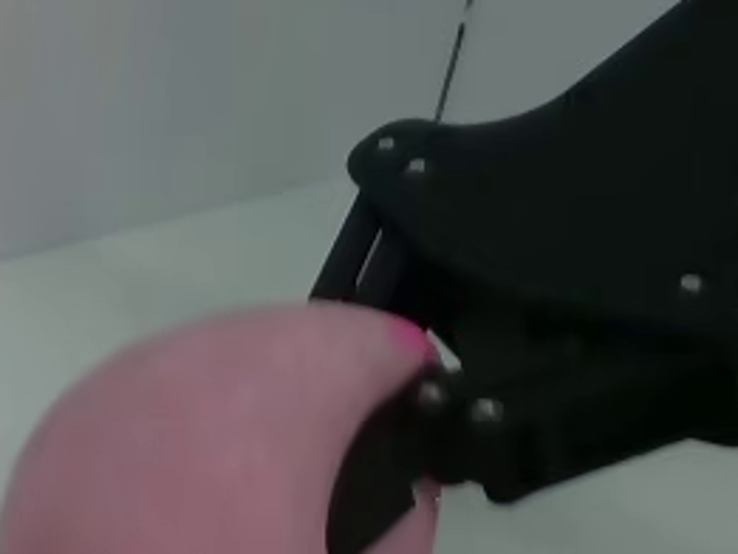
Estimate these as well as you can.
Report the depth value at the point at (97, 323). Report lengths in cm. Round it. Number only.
59

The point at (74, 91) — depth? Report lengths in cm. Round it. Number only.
63

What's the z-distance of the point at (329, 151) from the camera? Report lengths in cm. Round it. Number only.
83

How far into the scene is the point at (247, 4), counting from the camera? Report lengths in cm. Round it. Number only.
71

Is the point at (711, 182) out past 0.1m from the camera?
Yes.

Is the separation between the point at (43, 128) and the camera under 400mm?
No.

